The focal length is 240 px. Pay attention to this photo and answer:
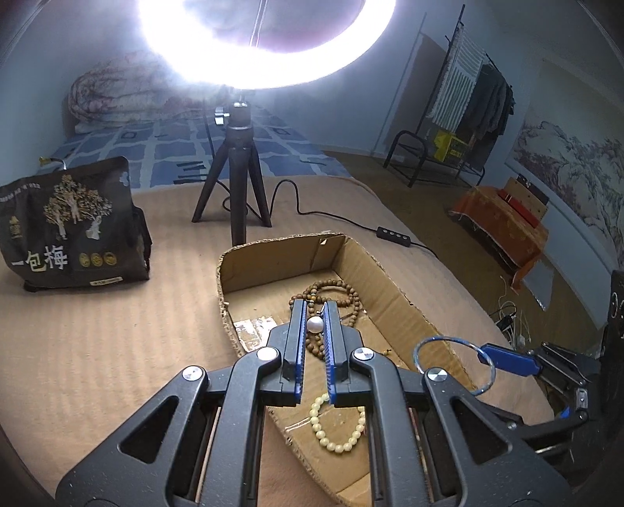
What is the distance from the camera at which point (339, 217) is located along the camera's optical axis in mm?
438

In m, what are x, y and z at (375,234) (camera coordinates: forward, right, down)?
(0.436, 0.115, -0.022)

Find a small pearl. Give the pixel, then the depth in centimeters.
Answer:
(314, 324), 11.6 centimeters

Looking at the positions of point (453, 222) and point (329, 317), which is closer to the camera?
point (329, 317)

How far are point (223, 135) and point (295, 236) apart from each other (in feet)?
2.044

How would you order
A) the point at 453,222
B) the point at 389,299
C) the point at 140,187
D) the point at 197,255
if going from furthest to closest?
the point at 453,222
the point at 140,187
the point at 197,255
the point at 389,299

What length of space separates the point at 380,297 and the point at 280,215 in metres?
0.221

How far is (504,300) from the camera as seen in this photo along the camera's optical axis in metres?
0.970

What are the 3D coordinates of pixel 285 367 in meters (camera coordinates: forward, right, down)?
(0.074, -0.010, 0.041)

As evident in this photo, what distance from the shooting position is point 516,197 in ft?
4.244

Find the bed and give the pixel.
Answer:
[97, 332]

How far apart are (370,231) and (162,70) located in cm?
91.7

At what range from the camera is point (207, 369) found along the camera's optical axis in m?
0.188

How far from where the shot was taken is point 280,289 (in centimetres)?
27.9

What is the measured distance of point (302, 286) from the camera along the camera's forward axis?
291 millimetres

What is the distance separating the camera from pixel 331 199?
1.633ft

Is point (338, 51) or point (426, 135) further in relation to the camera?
point (426, 135)

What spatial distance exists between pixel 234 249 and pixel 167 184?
31.3cm

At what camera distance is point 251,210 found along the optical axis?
391 millimetres
